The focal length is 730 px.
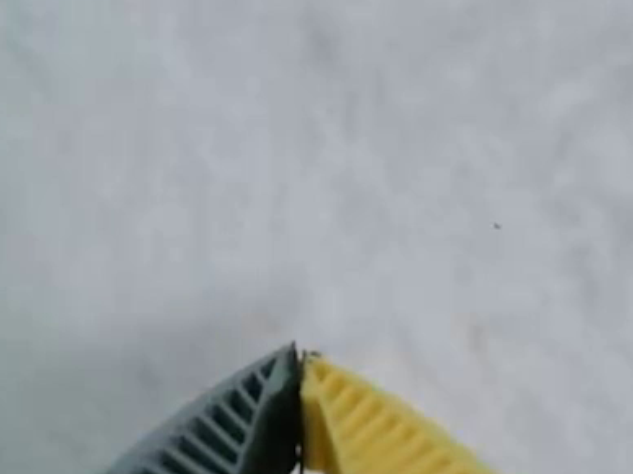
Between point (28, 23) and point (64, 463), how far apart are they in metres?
0.092

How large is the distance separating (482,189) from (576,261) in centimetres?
2.3

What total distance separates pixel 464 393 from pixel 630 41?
0.253 feet

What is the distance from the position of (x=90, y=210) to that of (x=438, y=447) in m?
0.087

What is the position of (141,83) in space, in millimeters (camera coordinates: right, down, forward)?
(-37, -32, 156)

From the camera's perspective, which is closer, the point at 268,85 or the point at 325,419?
the point at 325,419

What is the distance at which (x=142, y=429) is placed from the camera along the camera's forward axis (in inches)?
5.64

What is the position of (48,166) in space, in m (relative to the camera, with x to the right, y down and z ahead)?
(-0.055, -0.014, 0.155)

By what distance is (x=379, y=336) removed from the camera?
0.463 ft

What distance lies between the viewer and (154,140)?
153 millimetres

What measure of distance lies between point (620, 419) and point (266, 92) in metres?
0.094

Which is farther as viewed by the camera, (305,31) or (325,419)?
(305,31)

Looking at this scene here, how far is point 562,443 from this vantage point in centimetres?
13.4

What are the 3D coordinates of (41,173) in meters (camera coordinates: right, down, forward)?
(-0.057, -0.013, 0.155)

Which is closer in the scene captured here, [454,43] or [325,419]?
[325,419]

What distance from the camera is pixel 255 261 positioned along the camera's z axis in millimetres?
146

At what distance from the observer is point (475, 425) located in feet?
0.447

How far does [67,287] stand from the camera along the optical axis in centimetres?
15.0

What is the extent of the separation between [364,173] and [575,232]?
0.042 m

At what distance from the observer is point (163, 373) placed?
145 millimetres

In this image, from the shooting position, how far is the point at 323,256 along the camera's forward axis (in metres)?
0.145
